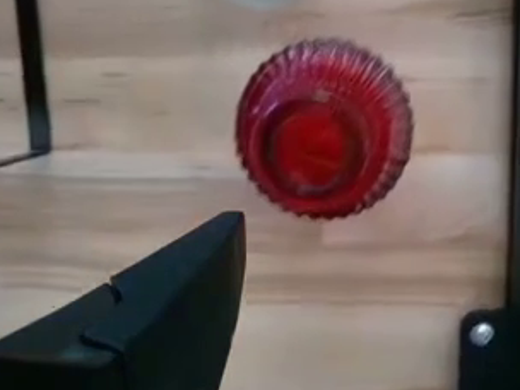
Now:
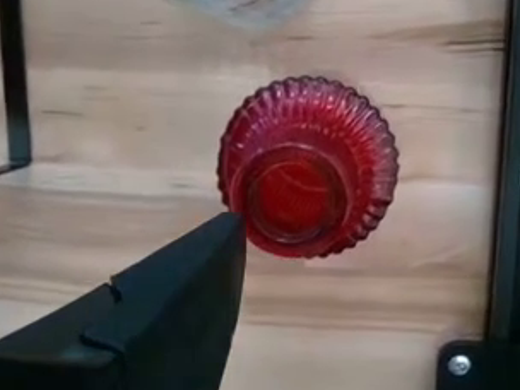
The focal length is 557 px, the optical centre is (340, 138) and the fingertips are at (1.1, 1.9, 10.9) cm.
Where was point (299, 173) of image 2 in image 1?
[316, 125]
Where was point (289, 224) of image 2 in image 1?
[308, 178]
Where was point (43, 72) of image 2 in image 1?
[63, 62]
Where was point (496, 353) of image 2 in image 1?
[519, 320]
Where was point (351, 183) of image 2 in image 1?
[367, 138]
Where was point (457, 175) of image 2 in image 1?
[471, 145]
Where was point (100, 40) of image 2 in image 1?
[116, 27]
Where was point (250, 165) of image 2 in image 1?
[267, 118]
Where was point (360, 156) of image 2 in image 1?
[375, 113]
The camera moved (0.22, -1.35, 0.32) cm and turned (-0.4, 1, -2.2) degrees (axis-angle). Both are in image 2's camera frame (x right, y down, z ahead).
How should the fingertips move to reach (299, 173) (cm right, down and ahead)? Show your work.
In image 1: (316, 125)
Lens distortion: small
With the camera's turn undone = (316, 125) rotated by (0.4, -1, 2.2) degrees = (307, 120)
Shift in y = 120 - 173 = -53 px
Pixels from centre = 120 - 138 = -18 px
Depth = (focal length * move down - pixels from centre * move ahead) / shift = (557 * (-1.35) - (-18) * 0.32) / (-53) = (-751.95 - (-5.76)) / (-53) = -746.19 / (-53) = 14.1 cm
Right of the camera = (x - centre x) * depth / focal length = (299 - 340) * 14.1 / 557 = -1.0 cm
Down from the camera = (y - centre y) * depth / focal length = (173 - 138) * 14.1 / 557 = 0.9 cm
From the fingertips = (right, down, depth) - fingertips = (-1.0, 0.9, 14.1) - (1.1, 1.9, 10.9) = (-2.1, -1.0, 3.2) cm
Would the fingertips close on that exact spot? no
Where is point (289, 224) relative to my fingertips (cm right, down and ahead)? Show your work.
In image 1: (308, 178)
Lens distortion: small
With the camera's turn undone = (308, 178) rotated by (0.4, -1, 2.2) degrees = (297, 173)
Shift in y = 173 - 224 = -51 px
Pixels from centre = 173 - 138 = 35 px
Depth = (focal length * move down - pixels from centre * move ahead) / shift = (557 * (-1.35) - 35 * 0.32) / (-51) = (-751.95 - 11.2) / (-51) = -763.15 / (-51) = 15.0 cm
Right of the camera = (x - centre x) * depth / focal length = (289 - 340) * 15.0 / 557 = -1.4 cm
Down from the camera = (y - centre y) * depth / focal length = (224 - 138) * 15.0 / 557 = 2.3 cm
From the fingertips = (right, down, depth) - fingertips = (-1.4, 2.3, 15.0) - (1.1, 1.9, 10.9) = (-2.5, 0.4, 4.1) cm
Would the fingertips close on that exact spot? no
